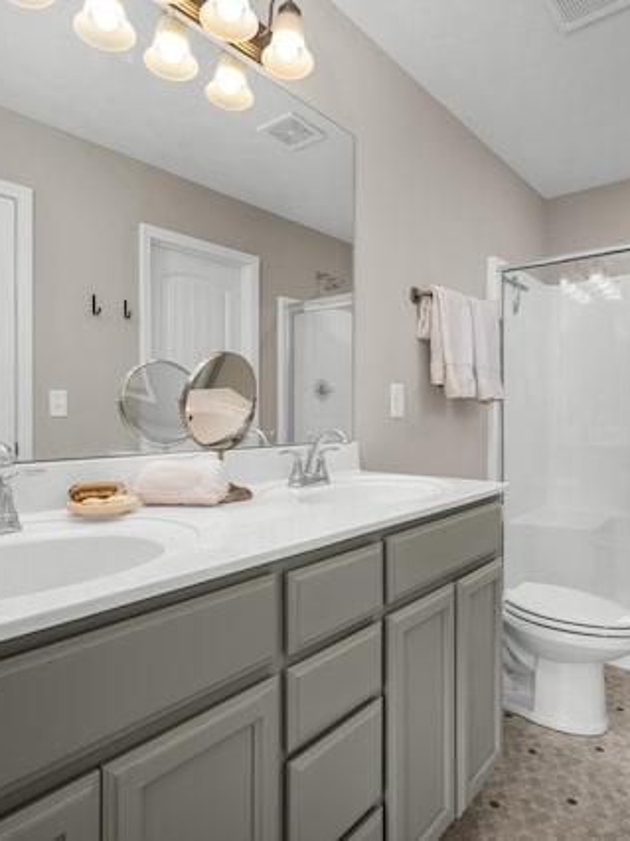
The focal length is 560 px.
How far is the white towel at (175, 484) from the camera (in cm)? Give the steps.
Edges: (134, 481), (230, 481)
Real span ≈ 21.0 cm
Span in pixels = 230 - 134 = 96 px
Distance = focal length * real span / span in pixels = 560 * 21.0 / 96 = 122.5 cm
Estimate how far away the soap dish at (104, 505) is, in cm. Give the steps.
Edges: (67, 511), (141, 504)
Real span ≈ 14.3 cm
Span in pixels = sqrt((141 - 67)^2 + (511 - 504)^2) = 74 px
Distance = focal length * real span / span in pixels = 560 * 14.3 / 74 = 108.2 cm
